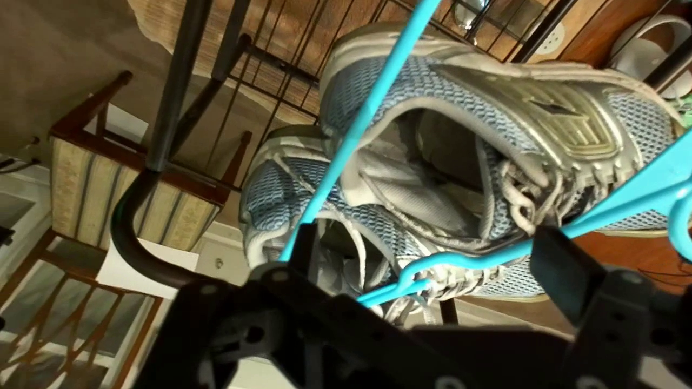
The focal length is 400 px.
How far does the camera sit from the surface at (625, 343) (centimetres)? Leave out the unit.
8.2
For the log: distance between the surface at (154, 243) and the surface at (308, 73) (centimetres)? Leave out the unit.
101.2
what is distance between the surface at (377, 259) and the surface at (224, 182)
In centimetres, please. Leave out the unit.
111.0
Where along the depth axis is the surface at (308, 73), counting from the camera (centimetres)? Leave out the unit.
57.3
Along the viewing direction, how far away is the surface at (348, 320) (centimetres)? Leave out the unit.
8.9
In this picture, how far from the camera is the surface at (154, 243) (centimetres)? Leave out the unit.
132.3
